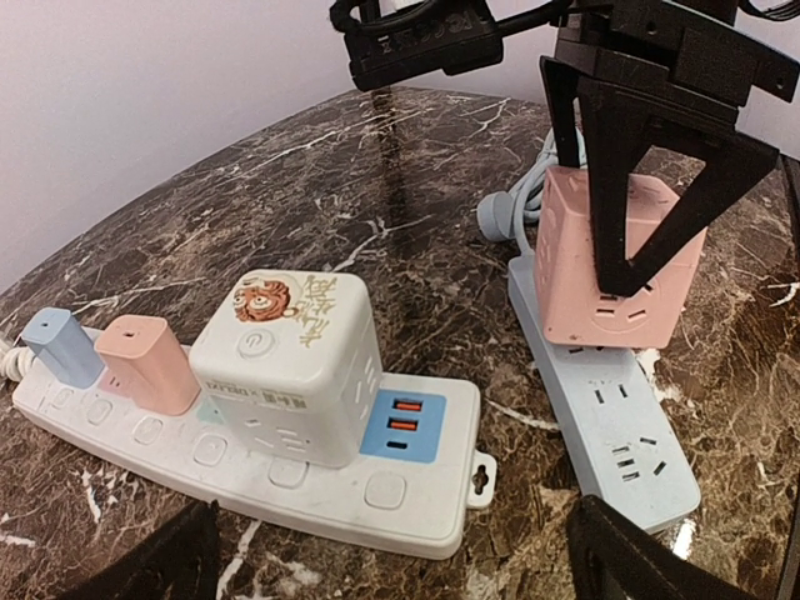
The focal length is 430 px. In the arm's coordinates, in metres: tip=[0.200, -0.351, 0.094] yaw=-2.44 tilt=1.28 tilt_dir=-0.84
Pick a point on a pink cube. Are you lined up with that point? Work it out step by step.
Pink cube: pixel (579, 315)
Spot straight below the gripper: (420, 591)
Error right in the picture: about 0.071 m
Error up in the picture: about 0.083 m
Picture right, in the arm's axes = (cos(yaw), sin(yaw)) = (cos(-2.44), sin(-2.44)) = (-0.764, -0.645)
Picture up, in the arm's axes = (-sin(yaw), cos(yaw)) = (0.645, -0.764)
Move = error right * picture right + error up * picture up = 0.071 * (-0.764, -0.645) + 0.083 * (0.645, -0.764) = (-0.001, -0.109) m
Goal = tip + move = (0.200, -0.351) + (-0.001, -0.109) = (0.199, -0.460) m
Length of the move = sqrt((-0.001)^2 + (-0.109)^2) = 0.109 m
Lined up (within 0.02 m)? 0.109 >= 0.02, so no
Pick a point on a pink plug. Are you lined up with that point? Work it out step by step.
Pink plug: pixel (140, 349)
Spot straight below the gripper: (420, 591)
Error right in the picture: about -0.116 m
Error up in the picture: about 0.080 m
Picture right, in the arm's axes = (cos(yaw), sin(yaw)) = (cos(-2.44), sin(-2.44)) = (-0.764, -0.645)
Picture up, in the arm's axes = (-sin(yaw), cos(yaw)) = (0.645, -0.764)
Move = error right * picture right + error up * picture up = -0.116 * (-0.764, -0.645) + 0.080 * (0.645, -0.764) = (0.140, 0.014) m
Goal = tip + move = (0.200, -0.351) + (0.140, 0.014) = (0.340, -0.337) m
Length of the move = sqrt(0.140^2 + 0.014^2) = 0.141 m
Lined up (within 0.02 m)? 0.141 >= 0.02, so no
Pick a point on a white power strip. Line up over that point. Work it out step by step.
White power strip: pixel (626, 455)
Spot straight below the gripper: (420, 591)
Error right in the picture: about 0.090 m
Error up in the picture: about 0.039 m
Picture right, in the arm's axes = (cos(yaw), sin(yaw)) = (cos(-2.44), sin(-2.44)) = (-0.764, -0.645)
Picture up, in the arm's axes = (-sin(yaw), cos(yaw)) = (0.645, -0.764)
Move = error right * picture right + error up * picture up = 0.090 * (-0.764, -0.645) + 0.039 * (0.645, -0.764) = (-0.044, -0.088) m
Goal = tip + move = (0.200, -0.351) + (-0.044, -0.088) = (0.156, -0.439) m
Length of the move = sqrt((-0.044)^2 + (-0.088)^2) = 0.098 m
Lined up to begin with (within 0.02 m)? 0.098 >= 0.02, so no
